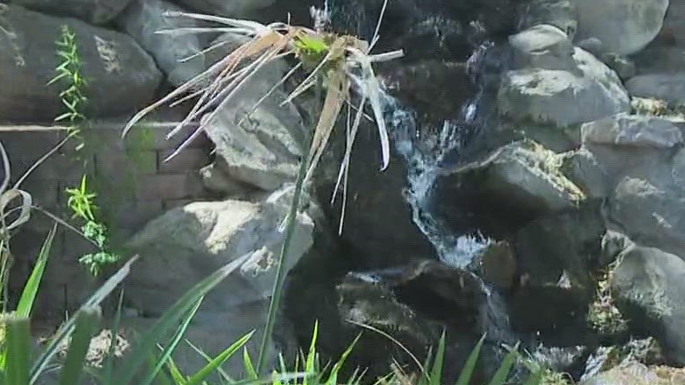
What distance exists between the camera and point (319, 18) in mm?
7242

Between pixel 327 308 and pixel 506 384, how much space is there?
0.82 meters

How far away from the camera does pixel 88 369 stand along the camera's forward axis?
417cm

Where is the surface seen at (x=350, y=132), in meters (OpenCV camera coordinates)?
(0.01, -0.10, 2.17)

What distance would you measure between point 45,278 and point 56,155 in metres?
0.49

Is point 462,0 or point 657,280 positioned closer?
point 657,280

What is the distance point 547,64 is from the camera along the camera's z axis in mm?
7060

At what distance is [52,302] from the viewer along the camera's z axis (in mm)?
5383

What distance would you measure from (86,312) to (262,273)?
13.2 ft

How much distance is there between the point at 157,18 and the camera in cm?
635

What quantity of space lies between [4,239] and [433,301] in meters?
2.44

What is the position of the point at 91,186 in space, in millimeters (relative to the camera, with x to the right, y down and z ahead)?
(-1014, -25, 5494)

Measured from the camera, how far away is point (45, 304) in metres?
5.37

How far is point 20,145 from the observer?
213 inches

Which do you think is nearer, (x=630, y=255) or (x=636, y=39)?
(x=630, y=255)

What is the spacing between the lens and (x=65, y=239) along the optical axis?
5.50 meters

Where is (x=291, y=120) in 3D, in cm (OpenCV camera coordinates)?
(-23, -33, 622)

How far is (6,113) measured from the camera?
18.9ft

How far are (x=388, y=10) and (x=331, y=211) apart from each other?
67.2 inches

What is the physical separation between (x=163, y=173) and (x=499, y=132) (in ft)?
6.41

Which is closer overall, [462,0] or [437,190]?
[437,190]
